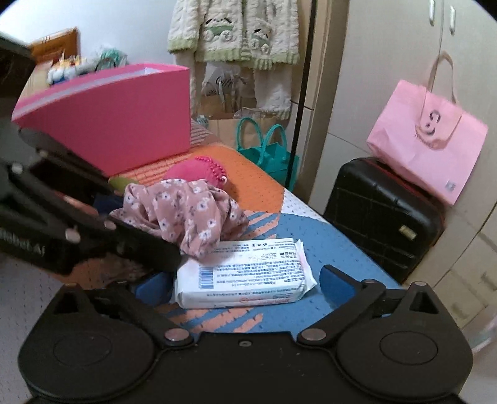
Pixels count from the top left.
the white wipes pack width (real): 4 cm
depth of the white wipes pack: 13 cm
